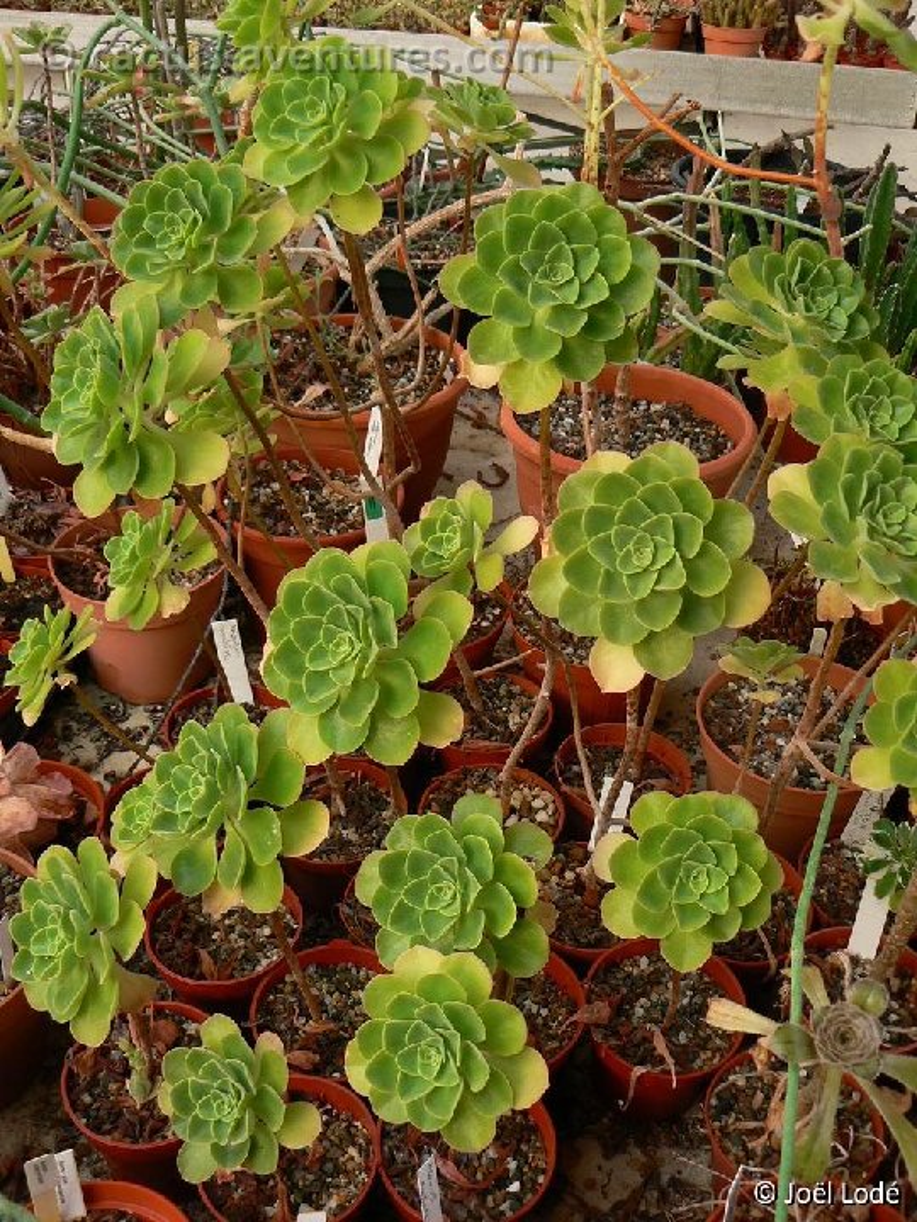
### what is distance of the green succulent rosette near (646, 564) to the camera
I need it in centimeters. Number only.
101.7

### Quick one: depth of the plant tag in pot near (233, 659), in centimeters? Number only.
139.8

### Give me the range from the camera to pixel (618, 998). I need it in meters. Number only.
1.276

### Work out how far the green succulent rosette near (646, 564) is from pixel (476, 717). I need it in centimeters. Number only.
46.3

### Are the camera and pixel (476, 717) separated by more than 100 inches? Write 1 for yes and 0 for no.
0

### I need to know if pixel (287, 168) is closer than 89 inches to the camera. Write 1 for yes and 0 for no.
1

